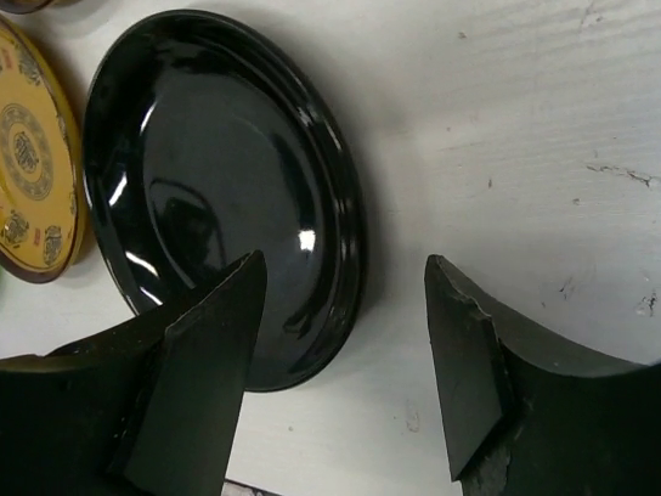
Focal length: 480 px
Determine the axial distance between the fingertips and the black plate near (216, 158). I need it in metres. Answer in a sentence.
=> The fingertips would come level with the black plate near (216, 158) after a forward move of 0.055 m.
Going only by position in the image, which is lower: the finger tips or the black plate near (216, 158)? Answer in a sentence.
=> The finger tips are lower in the image.
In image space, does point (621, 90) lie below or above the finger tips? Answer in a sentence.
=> Point (621, 90) appears above the finger tips in the image.
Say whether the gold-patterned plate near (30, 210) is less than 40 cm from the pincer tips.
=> Yes.
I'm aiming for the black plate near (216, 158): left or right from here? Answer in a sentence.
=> To bring the tool in line with the black plate near (216, 158), nudge it left.
